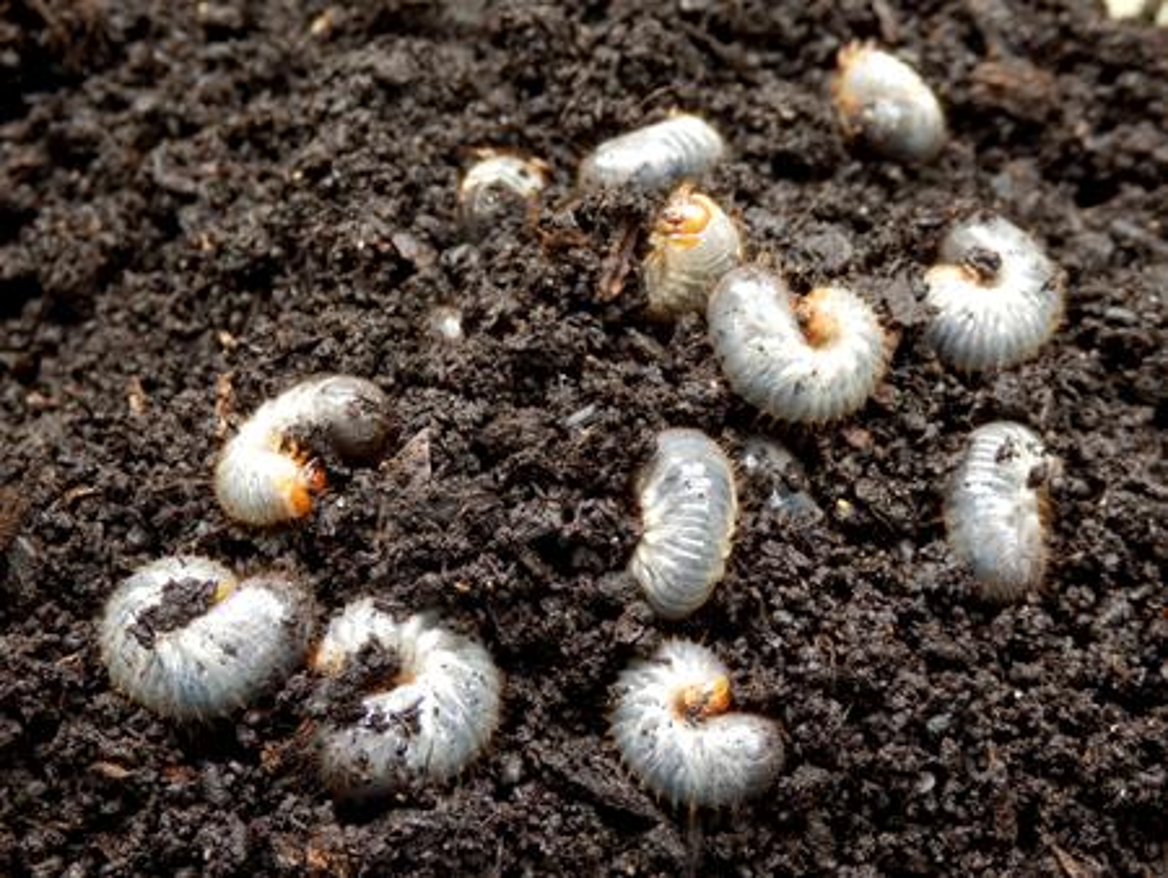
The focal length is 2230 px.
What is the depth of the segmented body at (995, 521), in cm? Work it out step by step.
Edge pixels: (1012, 421), (987, 597)
Physical size: about 2.3 cm
Apparent size = sqrt((1012 - 987)^2 + (597 - 421)^2) = 178 px
Distance from the camera = focal length * physical size / apparent size = 2230 * 2.3 / 178 = 28.8 cm
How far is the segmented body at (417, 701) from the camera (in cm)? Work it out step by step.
Edge pixels: (368, 597), (368, 799)
Physical size: about 2.4 cm
Apparent size = 799 - 597 = 202 px
Distance from the camera = focal length * physical size / apparent size = 2230 * 2.4 / 202 = 26.5 cm
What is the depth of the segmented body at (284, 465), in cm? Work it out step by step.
Edge pixels: (225, 514), (373, 382)
Physical size: about 2.6 cm
Apparent size = sqrt((373 - 225)^2 + (514 - 382)^2) = 198 px
Distance from the camera = focal length * physical size / apparent size = 2230 * 2.6 / 198 = 29.3 cm
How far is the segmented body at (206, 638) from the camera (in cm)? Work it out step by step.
Edge pixels: (97, 636), (313, 636)
Physical size: about 2.7 cm
Apparent size = 313 - 97 = 216 px
Distance from the camera = focal length * physical size / apparent size = 2230 * 2.7 / 216 = 27.9 cm
